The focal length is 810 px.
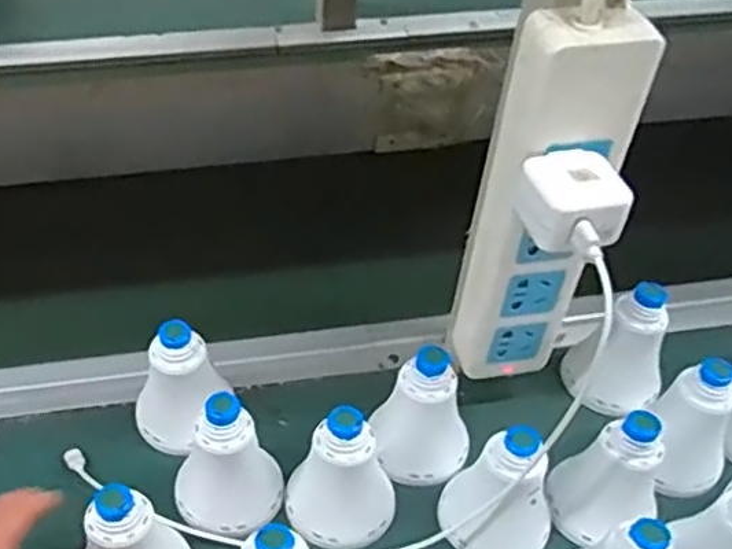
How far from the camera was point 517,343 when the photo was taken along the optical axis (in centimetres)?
50.6

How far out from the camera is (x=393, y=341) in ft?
1.904

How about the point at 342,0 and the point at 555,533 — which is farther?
the point at 342,0

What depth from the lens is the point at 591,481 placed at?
46.4 centimetres

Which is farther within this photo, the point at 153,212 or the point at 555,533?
the point at 153,212

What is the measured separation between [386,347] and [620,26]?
0.267 m

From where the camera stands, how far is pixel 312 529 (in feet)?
1.496

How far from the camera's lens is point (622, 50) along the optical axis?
38.2 centimetres

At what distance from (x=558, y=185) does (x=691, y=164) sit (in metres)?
0.551

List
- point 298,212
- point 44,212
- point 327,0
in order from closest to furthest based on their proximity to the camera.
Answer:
point 44,212 < point 298,212 < point 327,0

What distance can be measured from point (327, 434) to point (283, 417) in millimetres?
102

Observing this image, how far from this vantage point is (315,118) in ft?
2.410

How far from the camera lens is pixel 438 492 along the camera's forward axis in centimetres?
49.2

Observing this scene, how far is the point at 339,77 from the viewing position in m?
0.719

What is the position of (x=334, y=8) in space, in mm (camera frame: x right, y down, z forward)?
(-36, -278, 906)

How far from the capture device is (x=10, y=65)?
83.7cm

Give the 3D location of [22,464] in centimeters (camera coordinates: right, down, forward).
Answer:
(-21.4, 11.8, 48.1)

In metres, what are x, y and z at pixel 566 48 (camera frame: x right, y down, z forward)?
(0.085, -0.095, 0.373)

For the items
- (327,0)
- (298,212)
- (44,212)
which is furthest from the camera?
(327,0)

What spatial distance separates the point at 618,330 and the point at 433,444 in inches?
5.75

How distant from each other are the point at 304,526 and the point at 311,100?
0.396 metres

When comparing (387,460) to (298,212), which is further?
(298,212)

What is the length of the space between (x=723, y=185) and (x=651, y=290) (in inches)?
16.11
